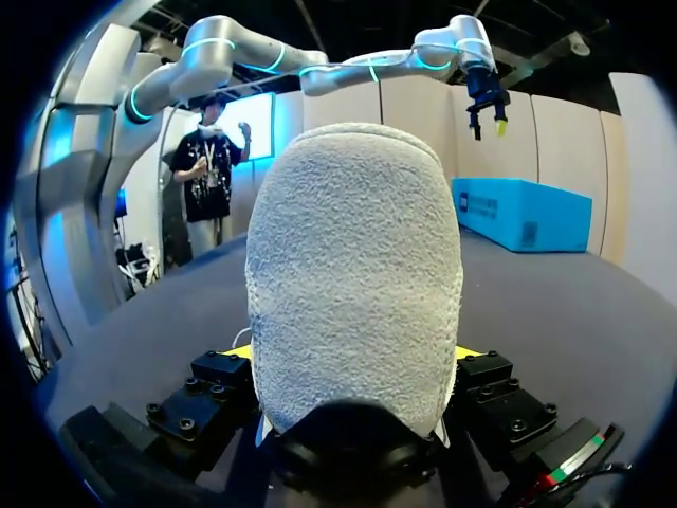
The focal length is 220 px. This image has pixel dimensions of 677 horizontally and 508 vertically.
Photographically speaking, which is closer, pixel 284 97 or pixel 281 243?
pixel 281 243

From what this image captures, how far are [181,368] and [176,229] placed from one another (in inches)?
114.83

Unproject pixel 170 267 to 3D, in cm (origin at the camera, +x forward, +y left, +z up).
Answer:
(221.3, 240.5, -8.9)

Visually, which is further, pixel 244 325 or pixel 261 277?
pixel 244 325

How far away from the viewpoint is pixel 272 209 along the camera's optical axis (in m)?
0.053

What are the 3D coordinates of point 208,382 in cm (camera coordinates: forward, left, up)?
(6.3, 5.6, -4.7)

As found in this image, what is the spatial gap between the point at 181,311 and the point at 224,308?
60mm

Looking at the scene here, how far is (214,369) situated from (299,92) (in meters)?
2.316

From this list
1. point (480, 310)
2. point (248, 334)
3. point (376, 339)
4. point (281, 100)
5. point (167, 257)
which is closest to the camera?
point (376, 339)

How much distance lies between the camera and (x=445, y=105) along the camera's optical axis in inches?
58.29

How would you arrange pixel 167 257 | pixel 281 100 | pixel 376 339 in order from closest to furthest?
pixel 376 339 → pixel 281 100 → pixel 167 257

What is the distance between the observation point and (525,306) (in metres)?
0.183

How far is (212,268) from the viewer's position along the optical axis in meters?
0.322

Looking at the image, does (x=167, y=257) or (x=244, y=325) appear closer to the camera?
(x=244, y=325)

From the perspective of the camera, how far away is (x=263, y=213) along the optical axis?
0.055m

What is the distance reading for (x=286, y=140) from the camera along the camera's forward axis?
1747mm

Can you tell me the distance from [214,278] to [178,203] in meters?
2.714

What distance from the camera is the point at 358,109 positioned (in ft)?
4.725

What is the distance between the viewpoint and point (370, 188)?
2.00 inches

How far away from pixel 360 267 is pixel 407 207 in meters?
0.018

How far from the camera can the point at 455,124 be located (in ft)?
5.128

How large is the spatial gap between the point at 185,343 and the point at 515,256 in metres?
0.488

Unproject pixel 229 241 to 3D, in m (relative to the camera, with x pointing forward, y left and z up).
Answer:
(0.499, 0.313, 0.047)
